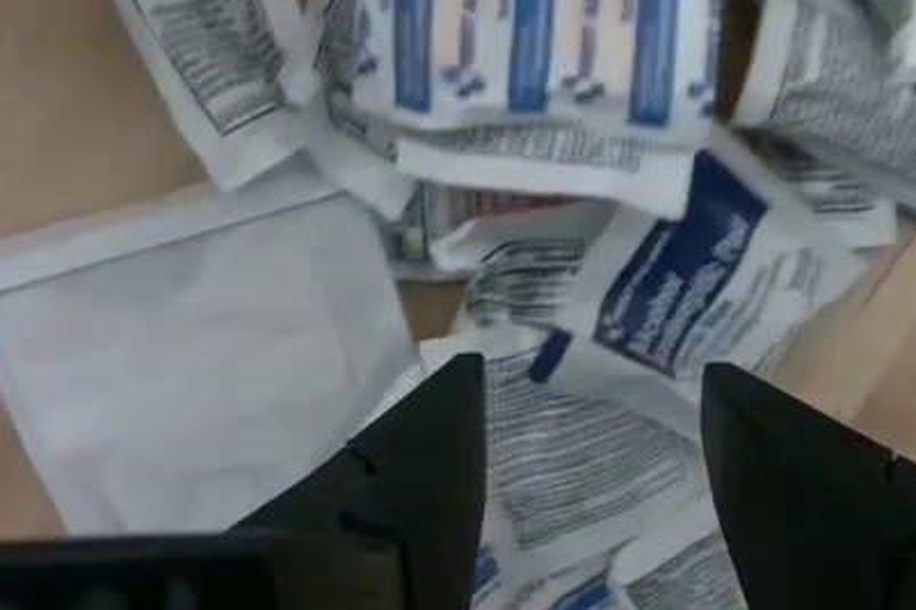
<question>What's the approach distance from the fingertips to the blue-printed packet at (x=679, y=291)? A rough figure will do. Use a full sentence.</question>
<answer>Moving straight along its axis, the tool tip reaches the level of the blue-printed packet at (x=679, y=291) after 2 centimetres.</answer>
